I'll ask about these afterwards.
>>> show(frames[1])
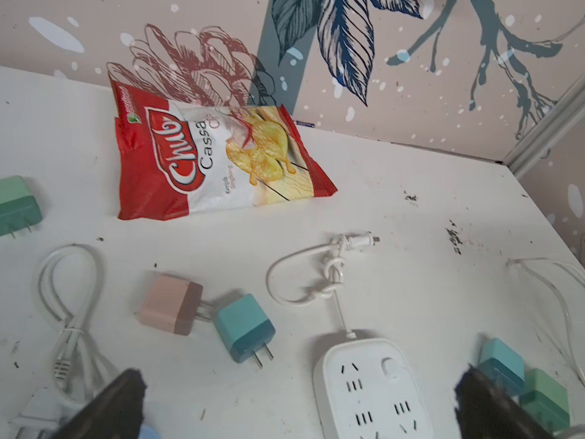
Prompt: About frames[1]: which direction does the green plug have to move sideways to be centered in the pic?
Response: right

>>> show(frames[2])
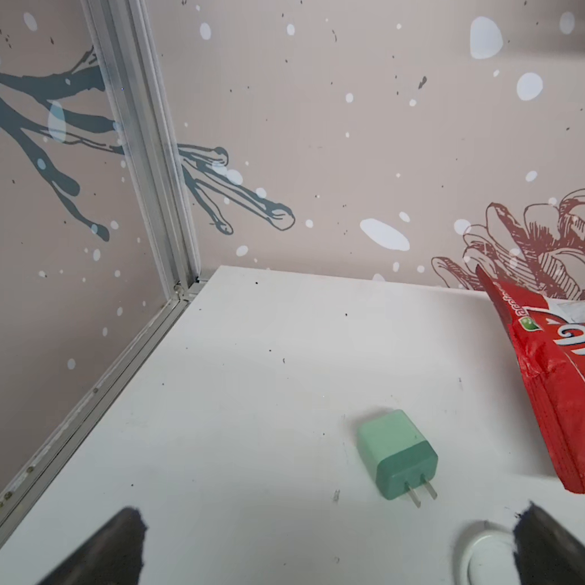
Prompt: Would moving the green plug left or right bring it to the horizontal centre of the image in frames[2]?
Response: left

